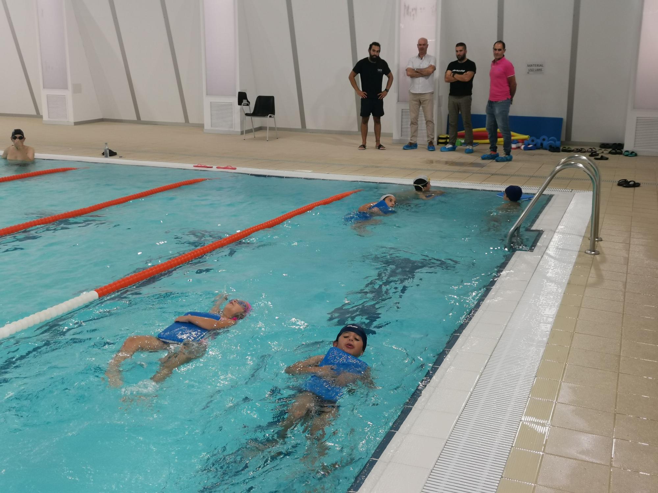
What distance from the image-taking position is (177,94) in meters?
13.6

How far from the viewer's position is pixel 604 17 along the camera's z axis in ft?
31.5

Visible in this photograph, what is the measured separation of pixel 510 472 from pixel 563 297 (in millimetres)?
1904

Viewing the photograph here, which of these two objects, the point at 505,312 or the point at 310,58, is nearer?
the point at 505,312

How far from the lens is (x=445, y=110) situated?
10828mm

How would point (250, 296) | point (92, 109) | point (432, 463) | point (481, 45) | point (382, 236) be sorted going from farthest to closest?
point (92, 109) → point (481, 45) → point (382, 236) → point (250, 296) → point (432, 463)

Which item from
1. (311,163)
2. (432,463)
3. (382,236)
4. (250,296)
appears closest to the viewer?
(432,463)

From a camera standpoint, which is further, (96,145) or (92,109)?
(92,109)

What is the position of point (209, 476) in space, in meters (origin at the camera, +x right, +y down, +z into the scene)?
(-0.48, 0.94, 2.46)

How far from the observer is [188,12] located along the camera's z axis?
1267 cm

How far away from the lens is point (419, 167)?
8.53 metres

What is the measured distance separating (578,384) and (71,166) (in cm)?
815

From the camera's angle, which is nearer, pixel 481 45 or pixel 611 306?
pixel 611 306

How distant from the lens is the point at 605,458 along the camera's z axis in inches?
85.1

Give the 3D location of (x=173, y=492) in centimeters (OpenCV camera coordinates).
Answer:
(-61, 96, 236)

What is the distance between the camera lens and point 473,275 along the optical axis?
4.65 meters

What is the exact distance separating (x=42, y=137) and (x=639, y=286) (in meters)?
11.3

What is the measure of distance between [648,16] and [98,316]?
349 inches

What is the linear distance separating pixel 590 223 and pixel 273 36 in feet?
27.1

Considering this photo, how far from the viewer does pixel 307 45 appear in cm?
1177

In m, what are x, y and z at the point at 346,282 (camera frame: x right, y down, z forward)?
(0.14, 0.28, 4.65)

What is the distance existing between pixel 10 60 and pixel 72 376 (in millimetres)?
14729

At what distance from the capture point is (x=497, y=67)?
8.59 metres
